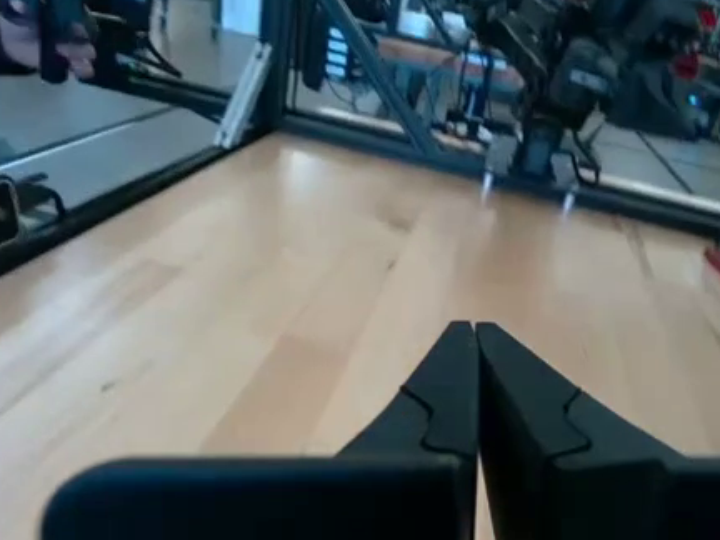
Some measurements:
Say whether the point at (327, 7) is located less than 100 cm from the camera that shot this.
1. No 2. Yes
2.
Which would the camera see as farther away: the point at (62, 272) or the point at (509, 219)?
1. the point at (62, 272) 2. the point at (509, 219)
2.
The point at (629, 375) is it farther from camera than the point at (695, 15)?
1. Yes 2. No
2.
